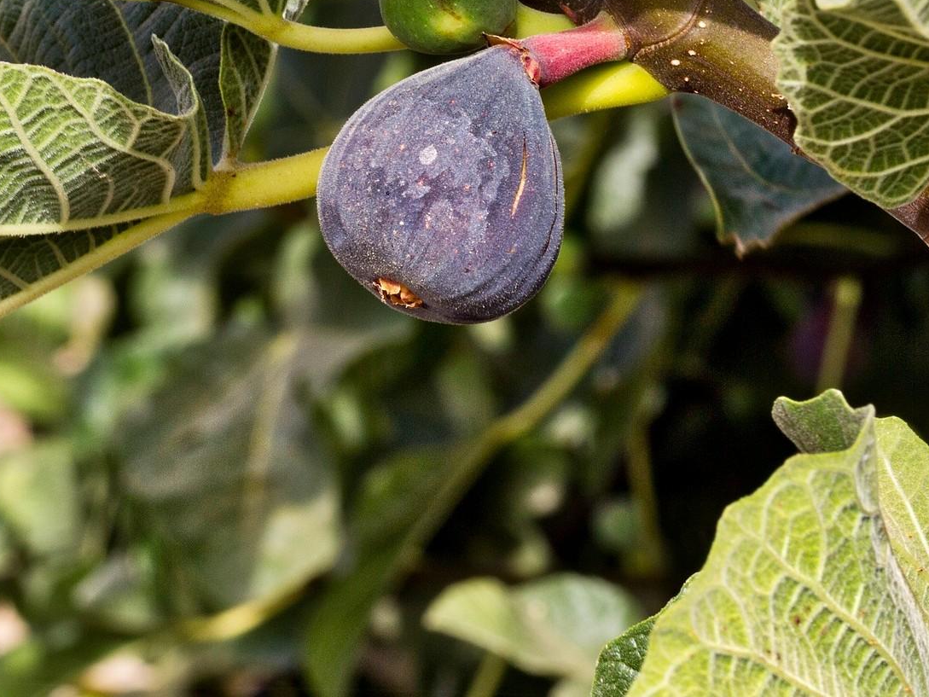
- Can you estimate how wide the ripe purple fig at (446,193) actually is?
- ~4.3 cm
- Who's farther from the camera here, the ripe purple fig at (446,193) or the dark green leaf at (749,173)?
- the dark green leaf
